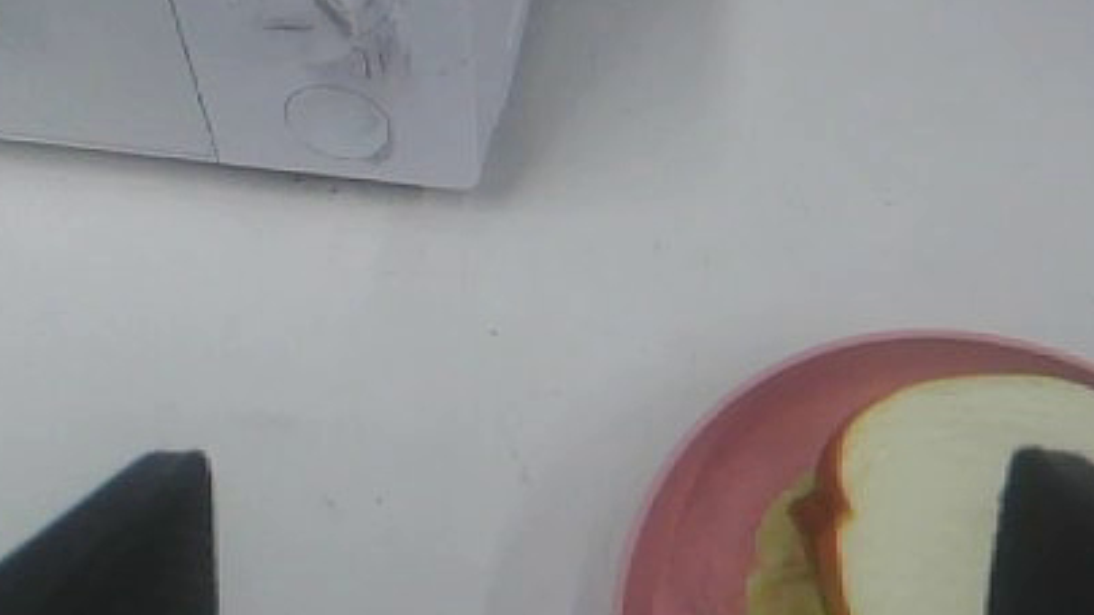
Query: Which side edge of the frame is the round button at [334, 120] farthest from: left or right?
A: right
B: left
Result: A
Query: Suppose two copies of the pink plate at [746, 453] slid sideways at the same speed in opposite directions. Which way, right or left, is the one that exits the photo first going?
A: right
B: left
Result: A
